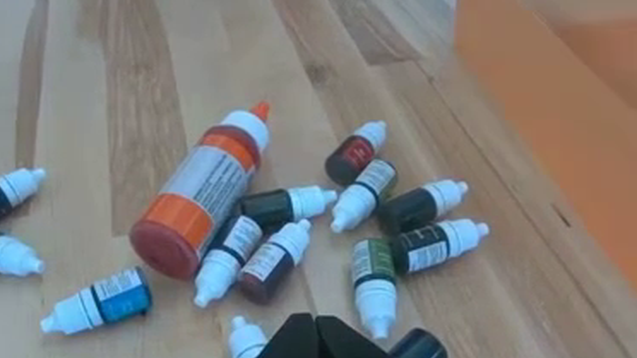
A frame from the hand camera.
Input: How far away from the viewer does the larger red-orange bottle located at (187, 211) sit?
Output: Its depth is about 25.2 cm.
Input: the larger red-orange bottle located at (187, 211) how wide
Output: 3.4 cm
